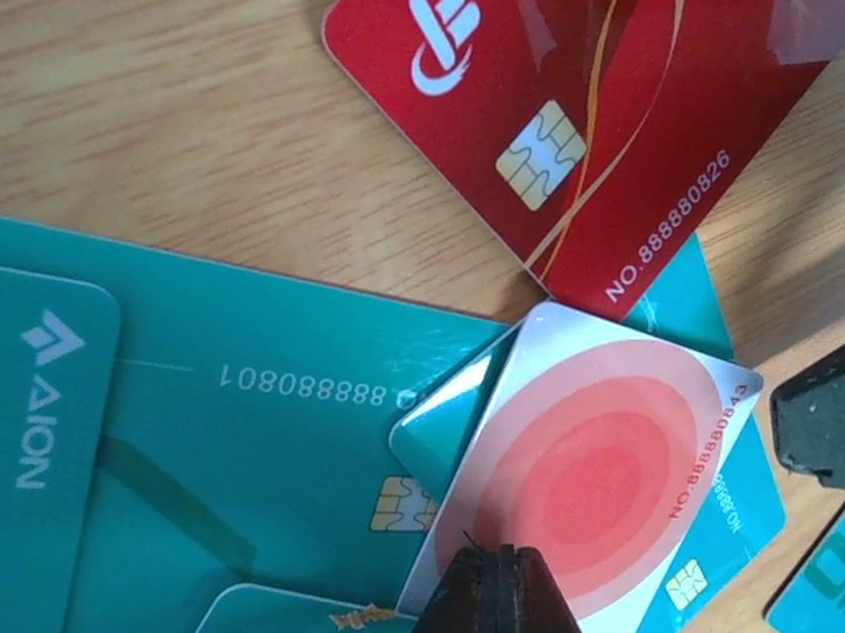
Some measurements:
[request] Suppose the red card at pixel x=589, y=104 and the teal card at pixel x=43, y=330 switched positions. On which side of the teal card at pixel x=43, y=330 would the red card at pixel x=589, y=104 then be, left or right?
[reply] left
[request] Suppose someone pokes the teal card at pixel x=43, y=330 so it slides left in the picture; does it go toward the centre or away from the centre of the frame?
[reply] away from the centre
